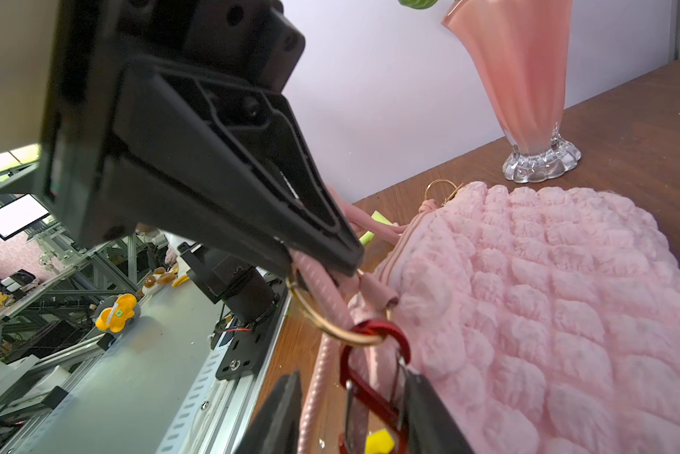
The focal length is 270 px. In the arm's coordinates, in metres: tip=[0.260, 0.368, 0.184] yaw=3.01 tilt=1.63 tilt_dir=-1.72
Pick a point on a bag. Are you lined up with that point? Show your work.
Bag: pixel (555, 318)
Going straight down, the gripper lands at: (343, 380)
Gap right in the image ≈ 0.101 m
Gap up in the image ≈ 0.056 m
Image right, in the arm's axes = (cos(yaw), sin(yaw)) = (cos(3.01), sin(3.01)) = (-0.991, 0.131)
Image up, in the arm's axes = (-sin(yaw), cos(yaw)) = (-0.131, -0.991)
Move = gap right × image right + gap up × image up = 0.101 × (-0.991, 0.131) + 0.056 × (-0.131, -0.991) = (-0.107, -0.042) m
Goal = tip + move = (0.260, 0.368) + (-0.107, -0.042) = (0.153, 0.326) m
Distance to move = √((-0.107)² + (-0.042)²) = 0.115 m
Lined up (within 0.02 m)? 0.115 ≥ 0.02, so no
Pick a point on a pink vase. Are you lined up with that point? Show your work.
Pink vase: pixel (520, 84)
Going straight down, the gripper lands at: (343, 380)
Gap right in the image ≈ 0.242 m
Gap up in the image ≈ 0.316 m
Image right, in the arm's axes = (cos(yaw), sin(yaw)) = (cos(3.01), sin(3.01)) = (-0.991, 0.131)
Image up, in the arm's axes = (-sin(yaw), cos(yaw)) = (-0.131, -0.991)
Move = gap right × image right + gap up × image up = 0.242 × (-0.991, 0.131) + 0.316 × (-0.131, -0.991) = (-0.281, -0.281) m
Goal = tip + move = (0.260, 0.368) + (-0.281, -0.281) = (-0.021, 0.087) m
Distance to move = √((-0.281)² + (-0.281)²) = 0.397 m
Lined up (within 0.02 m)? 0.397 ≥ 0.02, so no
